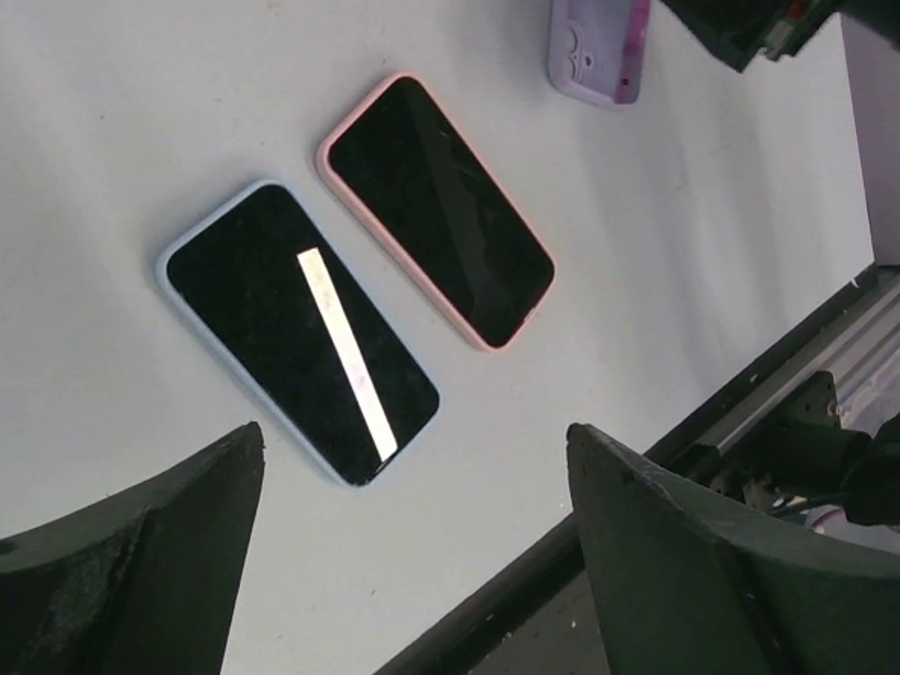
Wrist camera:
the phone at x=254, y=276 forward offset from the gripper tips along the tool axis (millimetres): 122
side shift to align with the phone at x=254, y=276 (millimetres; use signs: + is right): -73
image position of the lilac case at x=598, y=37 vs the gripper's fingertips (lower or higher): higher
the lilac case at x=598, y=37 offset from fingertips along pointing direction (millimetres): 321
